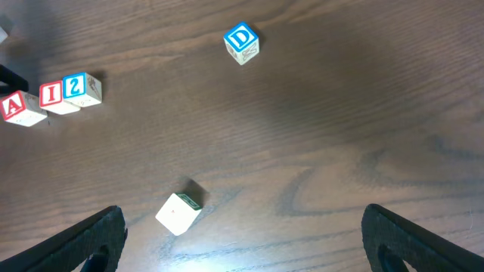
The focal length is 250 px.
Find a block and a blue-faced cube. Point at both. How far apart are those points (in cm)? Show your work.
Block: pixel (240, 38), depth ≈ 27.6 cm
Blue-faced cube: pixel (81, 91), depth ≈ 28.4 cm
Difference across the image ≈ 19.5 cm
Depth difference = 28.4 - 27.6 = 0.8 cm
Total distance = √(difference across the image² + depth difference²) = √(19.5² + 0.8²) = 19.5 cm
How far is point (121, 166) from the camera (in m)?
0.293
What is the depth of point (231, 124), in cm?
28.7
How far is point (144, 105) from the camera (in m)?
0.306
